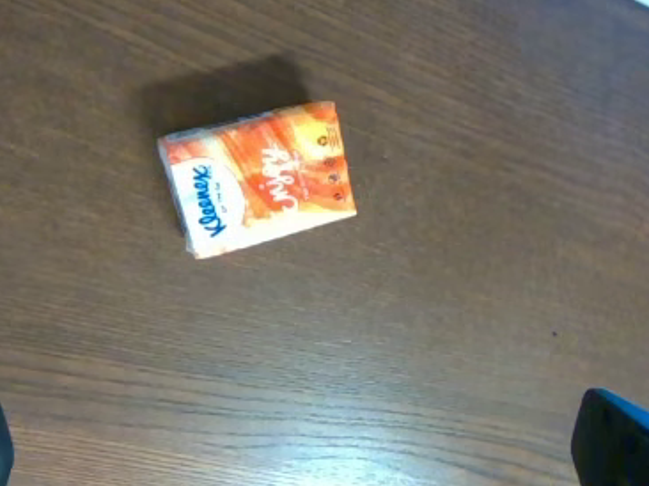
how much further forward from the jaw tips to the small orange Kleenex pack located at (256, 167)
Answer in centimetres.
15.5 centimetres
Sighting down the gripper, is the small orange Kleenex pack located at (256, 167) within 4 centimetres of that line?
Yes
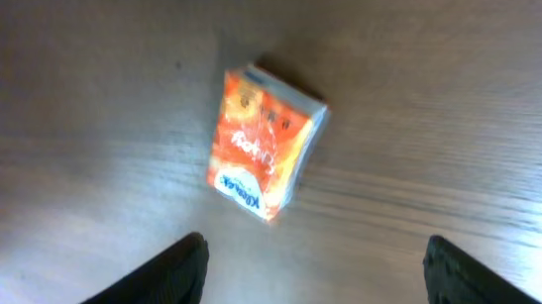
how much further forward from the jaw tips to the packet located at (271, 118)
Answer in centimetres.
7.2 centimetres
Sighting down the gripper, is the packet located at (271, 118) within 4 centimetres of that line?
Yes
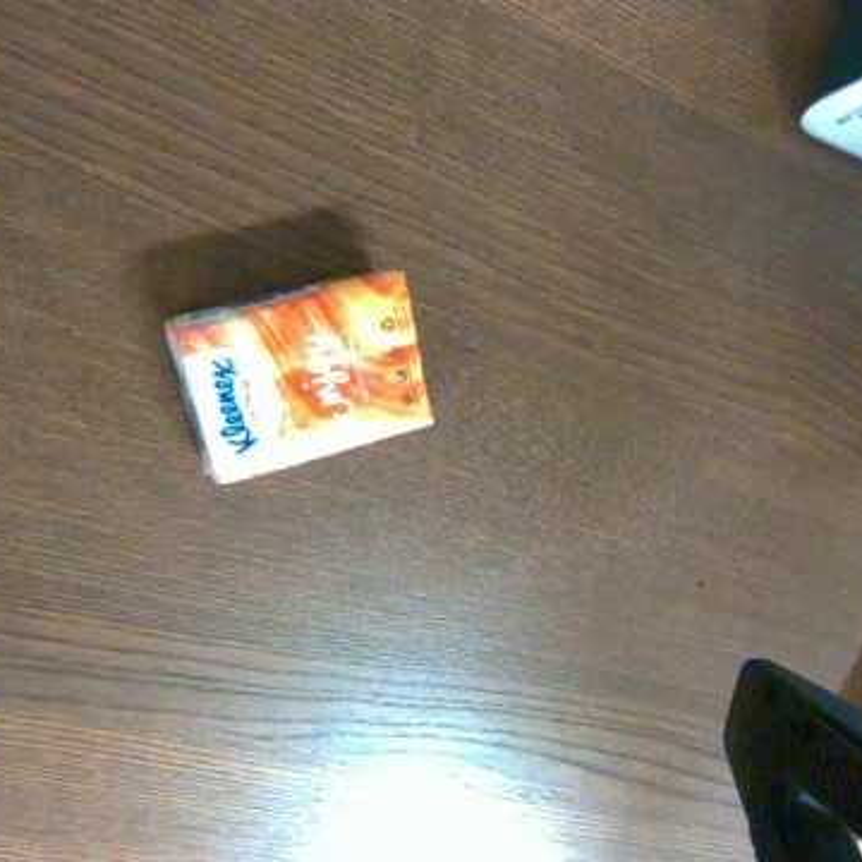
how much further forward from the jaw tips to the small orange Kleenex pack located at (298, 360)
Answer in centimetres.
15.5 centimetres
